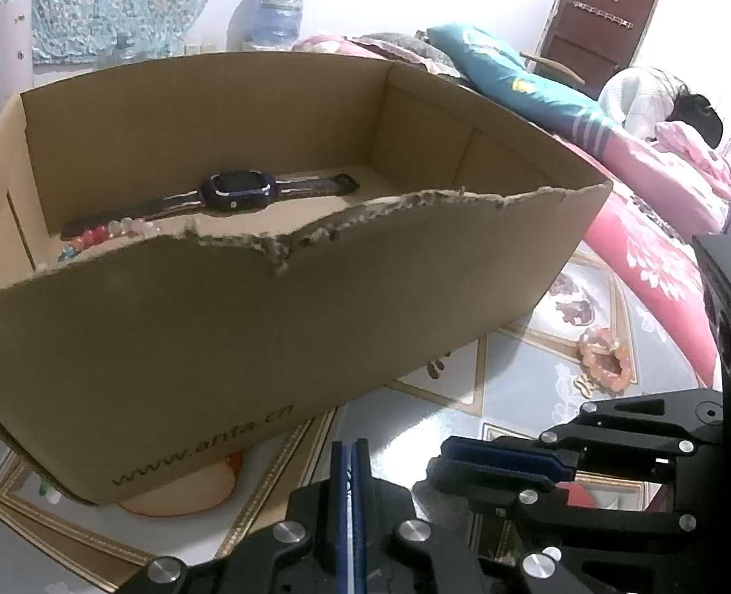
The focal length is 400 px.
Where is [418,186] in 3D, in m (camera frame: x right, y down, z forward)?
(0.045, -0.094, 0.325)

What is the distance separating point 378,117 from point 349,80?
5.0 centimetres

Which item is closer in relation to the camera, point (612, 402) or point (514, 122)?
point (612, 402)

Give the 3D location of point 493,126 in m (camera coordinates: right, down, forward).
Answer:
(0.091, -0.124, 0.255)

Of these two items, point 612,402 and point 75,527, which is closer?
point 75,527

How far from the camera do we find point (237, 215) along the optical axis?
264 mm

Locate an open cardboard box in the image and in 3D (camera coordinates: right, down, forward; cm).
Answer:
(227, 339), at (-3.4, 1.0, 9.4)

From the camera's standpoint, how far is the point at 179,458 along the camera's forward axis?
120mm

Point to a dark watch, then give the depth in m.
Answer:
(239, 189), 0.263 m

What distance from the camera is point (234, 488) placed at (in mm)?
135

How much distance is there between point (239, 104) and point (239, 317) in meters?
0.227

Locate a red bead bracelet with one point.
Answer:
(111, 234)

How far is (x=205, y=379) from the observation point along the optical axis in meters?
0.100

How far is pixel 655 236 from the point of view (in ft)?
1.390

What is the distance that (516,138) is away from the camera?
0.798ft

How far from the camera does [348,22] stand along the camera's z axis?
6.074 ft

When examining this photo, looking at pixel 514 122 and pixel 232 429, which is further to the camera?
pixel 514 122

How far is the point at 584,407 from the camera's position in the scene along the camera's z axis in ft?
0.483

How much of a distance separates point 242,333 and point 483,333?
0.169 metres

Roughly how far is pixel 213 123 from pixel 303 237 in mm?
222
